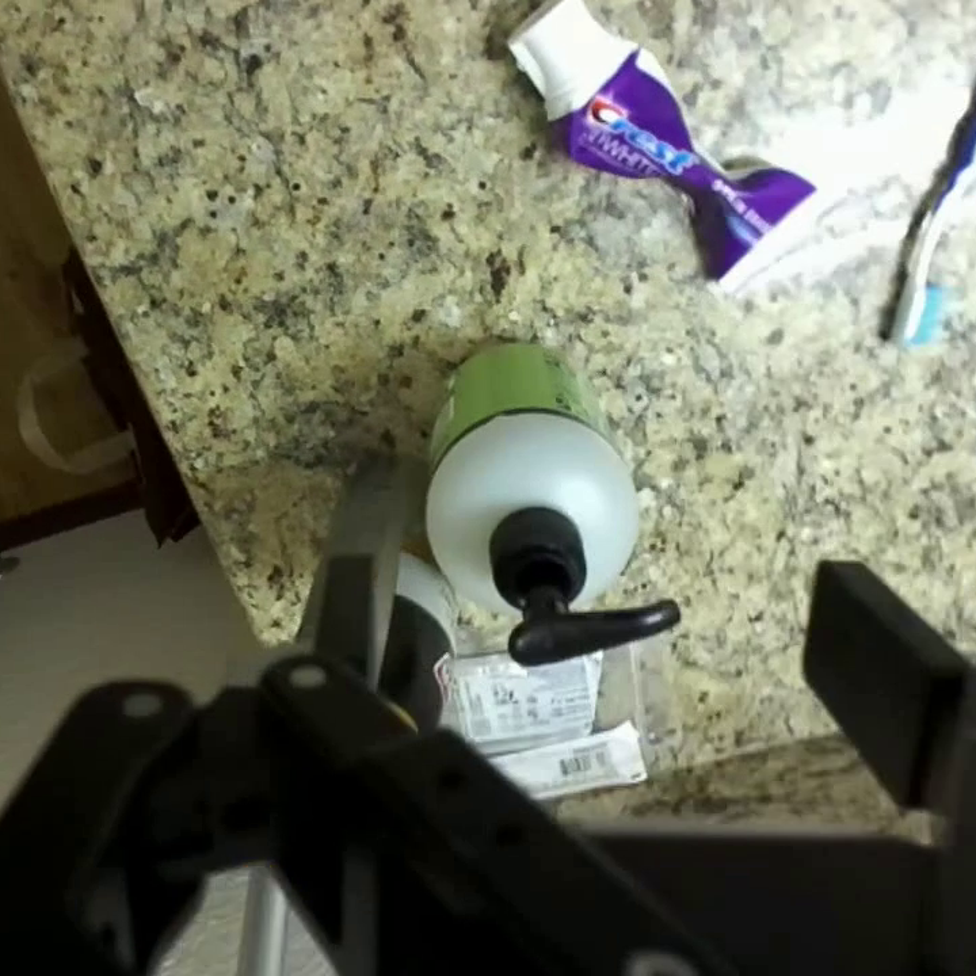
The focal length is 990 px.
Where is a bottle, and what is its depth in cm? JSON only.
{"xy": [533, 499], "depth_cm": 29.3}
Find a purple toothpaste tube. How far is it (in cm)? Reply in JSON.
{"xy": [599, 79], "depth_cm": 34.0}
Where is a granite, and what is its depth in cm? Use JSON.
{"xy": [334, 214], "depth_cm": 38.9}
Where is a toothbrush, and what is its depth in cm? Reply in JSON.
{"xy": [918, 309], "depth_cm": 38.0}
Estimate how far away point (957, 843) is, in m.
0.085
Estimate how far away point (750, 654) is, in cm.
45.6
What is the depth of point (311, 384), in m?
0.416
